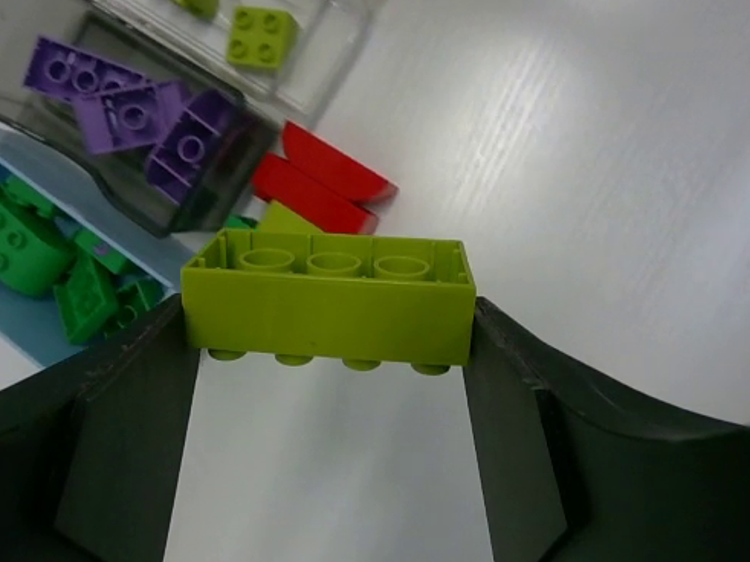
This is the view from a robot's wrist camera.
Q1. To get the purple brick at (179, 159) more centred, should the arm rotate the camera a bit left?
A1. yes

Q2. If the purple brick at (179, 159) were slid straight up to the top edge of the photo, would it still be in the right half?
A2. no

